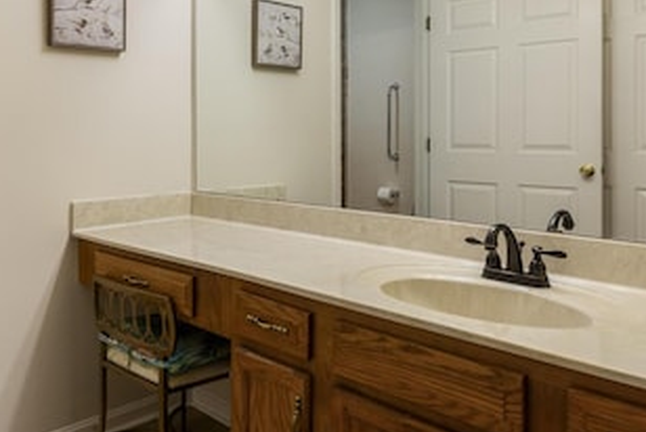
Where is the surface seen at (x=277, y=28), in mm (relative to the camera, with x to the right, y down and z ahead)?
(-178, -725, 2293)

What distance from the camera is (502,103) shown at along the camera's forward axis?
182cm

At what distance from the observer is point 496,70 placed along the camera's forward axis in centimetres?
182

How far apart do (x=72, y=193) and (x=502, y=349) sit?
1.57 metres

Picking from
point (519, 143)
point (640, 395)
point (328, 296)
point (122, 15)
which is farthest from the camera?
point (122, 15)

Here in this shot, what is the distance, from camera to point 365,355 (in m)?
1.39

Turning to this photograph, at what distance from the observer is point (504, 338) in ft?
3.90

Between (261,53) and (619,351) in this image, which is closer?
(619,351)

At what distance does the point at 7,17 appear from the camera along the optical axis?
6.06ft

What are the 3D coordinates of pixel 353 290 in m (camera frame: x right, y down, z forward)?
(0.06, 0.16, 1.47)

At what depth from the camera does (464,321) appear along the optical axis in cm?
128

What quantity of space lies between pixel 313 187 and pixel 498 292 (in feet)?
2.67

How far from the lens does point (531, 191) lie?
1.79m

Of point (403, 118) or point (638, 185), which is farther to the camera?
point (403, 118)

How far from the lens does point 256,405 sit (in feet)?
5.29

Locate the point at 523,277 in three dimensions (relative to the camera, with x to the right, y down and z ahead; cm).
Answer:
(47, 14, 163)

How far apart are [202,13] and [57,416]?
1664 millimetres

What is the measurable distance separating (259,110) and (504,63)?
95cm

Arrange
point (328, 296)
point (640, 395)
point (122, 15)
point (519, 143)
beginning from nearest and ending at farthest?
point (640, 395) → point (328, 296) → point (519, 143) → point (122, 15)

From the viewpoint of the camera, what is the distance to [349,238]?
2118 mm

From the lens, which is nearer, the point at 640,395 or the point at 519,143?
the point at 640,395

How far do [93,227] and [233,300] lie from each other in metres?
0.83

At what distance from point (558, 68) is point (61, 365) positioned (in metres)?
1.89
